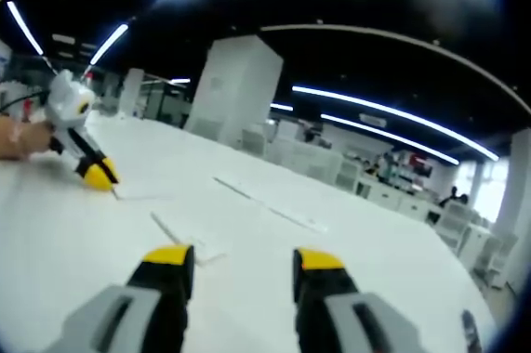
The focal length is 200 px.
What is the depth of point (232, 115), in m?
3.009
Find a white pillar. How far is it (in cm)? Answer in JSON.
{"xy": [236, 89], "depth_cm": 295.1}
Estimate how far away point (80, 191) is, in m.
0.196
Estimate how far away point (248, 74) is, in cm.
301.3
